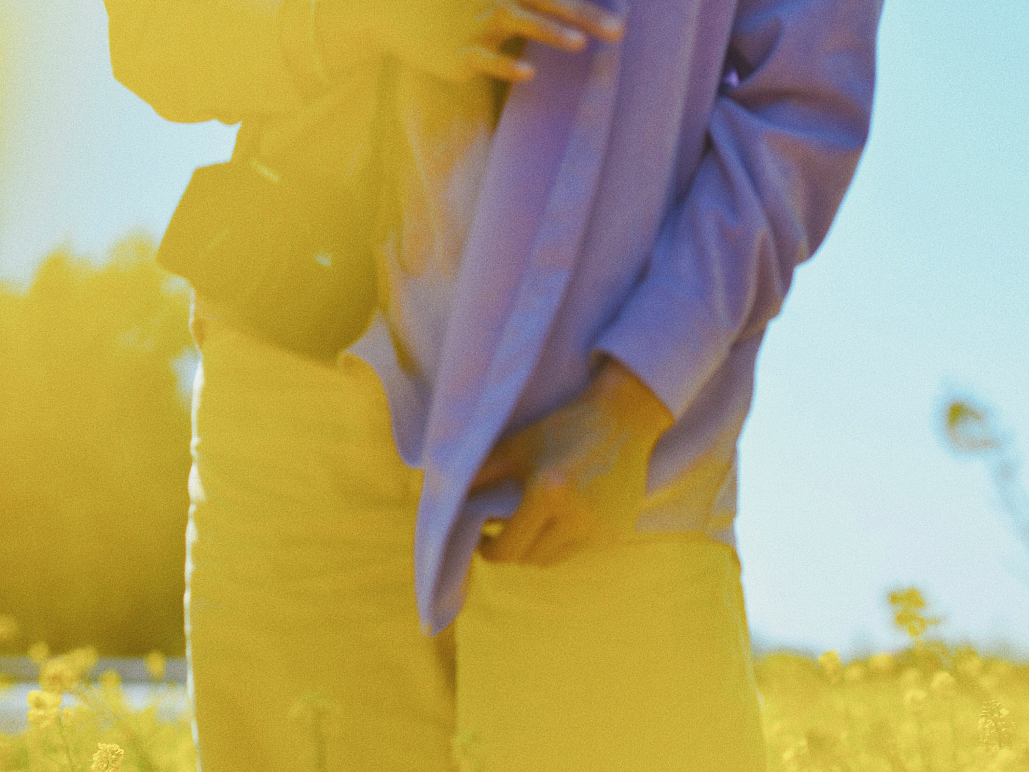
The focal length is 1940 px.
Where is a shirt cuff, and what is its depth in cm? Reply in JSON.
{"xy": [666, 343], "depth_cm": 126.2}
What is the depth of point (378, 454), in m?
1.36
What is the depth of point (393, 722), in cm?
137.7
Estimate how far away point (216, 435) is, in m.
1.41
